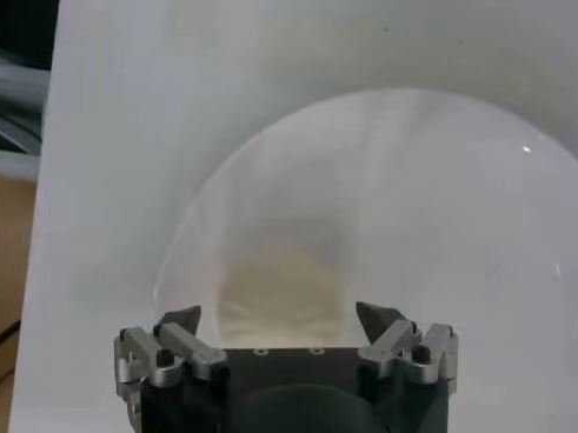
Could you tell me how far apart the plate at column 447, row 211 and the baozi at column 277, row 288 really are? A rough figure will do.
about 12 cm
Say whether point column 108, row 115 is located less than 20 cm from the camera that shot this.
no
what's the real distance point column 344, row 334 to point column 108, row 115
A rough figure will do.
about 22 cm
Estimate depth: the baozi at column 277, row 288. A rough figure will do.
about 26 cm
